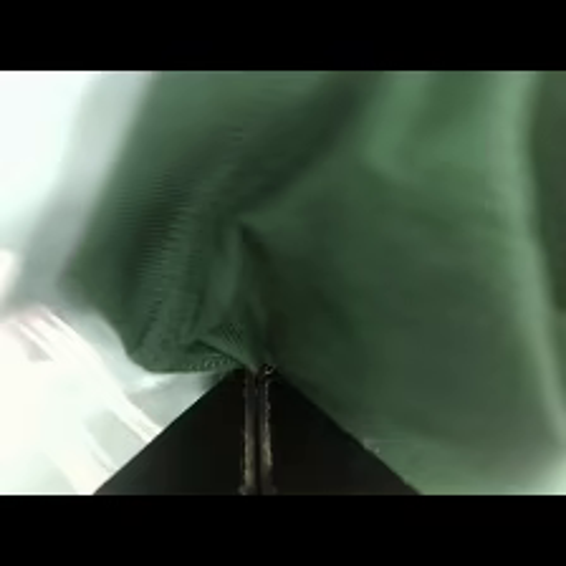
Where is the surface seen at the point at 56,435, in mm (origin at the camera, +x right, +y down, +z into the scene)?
(-56, 39, 164)

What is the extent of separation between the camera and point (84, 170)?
4.83 inches

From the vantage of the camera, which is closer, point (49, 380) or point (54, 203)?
point (54, 203)

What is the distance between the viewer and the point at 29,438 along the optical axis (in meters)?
0.156

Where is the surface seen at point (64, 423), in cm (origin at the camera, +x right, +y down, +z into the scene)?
(-5.3, 3.5, 16.3)

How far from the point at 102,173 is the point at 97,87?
19 mm

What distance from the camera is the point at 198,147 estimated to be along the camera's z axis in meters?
0.123

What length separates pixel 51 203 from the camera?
12.1 centimetres

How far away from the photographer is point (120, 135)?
124 millimetres

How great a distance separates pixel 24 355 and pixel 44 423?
27mm

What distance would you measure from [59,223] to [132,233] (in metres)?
0.015

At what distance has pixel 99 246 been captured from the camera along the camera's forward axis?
12.9 cm

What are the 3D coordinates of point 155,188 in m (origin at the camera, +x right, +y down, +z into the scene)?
(-0.022, -0.022, 0.125)

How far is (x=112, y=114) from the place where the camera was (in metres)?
0.120

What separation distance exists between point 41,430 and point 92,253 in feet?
0.186

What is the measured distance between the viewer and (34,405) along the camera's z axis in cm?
15.1

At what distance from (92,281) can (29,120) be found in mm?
38

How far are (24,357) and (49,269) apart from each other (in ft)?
0.077

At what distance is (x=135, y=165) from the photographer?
0.124m

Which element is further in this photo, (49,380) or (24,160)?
(49,380)
